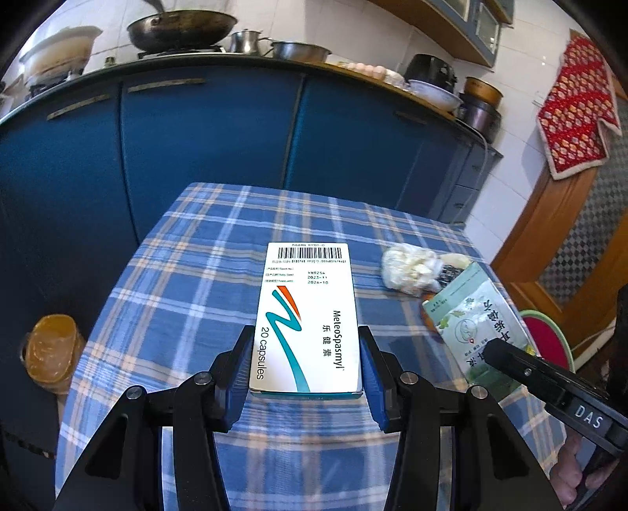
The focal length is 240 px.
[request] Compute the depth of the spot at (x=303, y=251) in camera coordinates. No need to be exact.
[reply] Estimated at 6in.
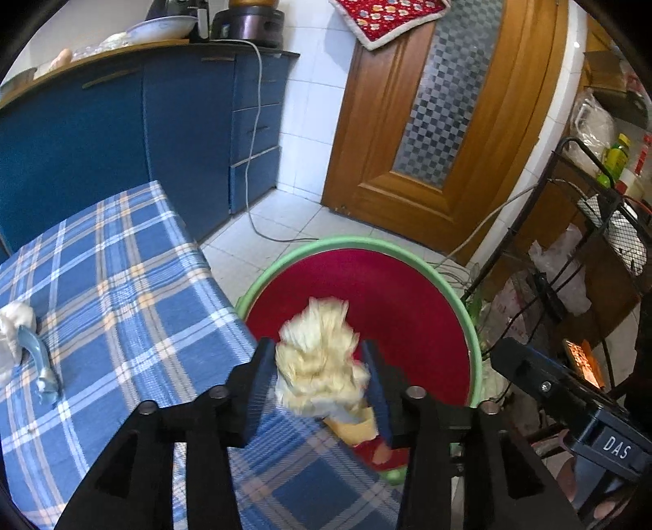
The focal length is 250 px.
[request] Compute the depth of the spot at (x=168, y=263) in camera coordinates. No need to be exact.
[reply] Estimated at 8in.
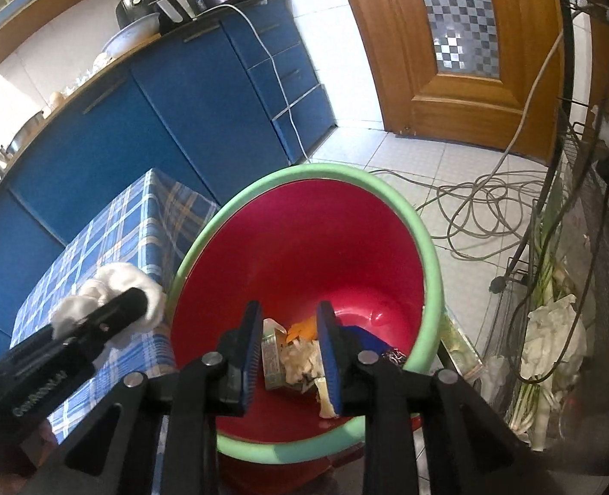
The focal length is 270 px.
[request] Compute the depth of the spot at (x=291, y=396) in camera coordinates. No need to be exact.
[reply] Estimated at 12in.
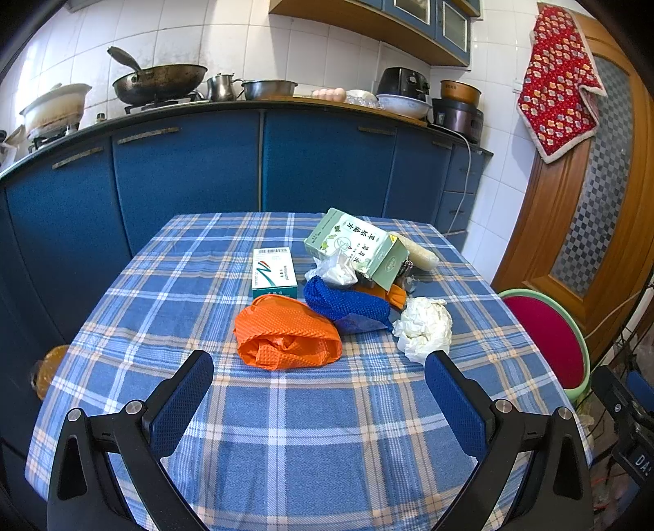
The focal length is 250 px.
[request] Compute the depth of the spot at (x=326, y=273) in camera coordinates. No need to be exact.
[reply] Estimated at 9in.
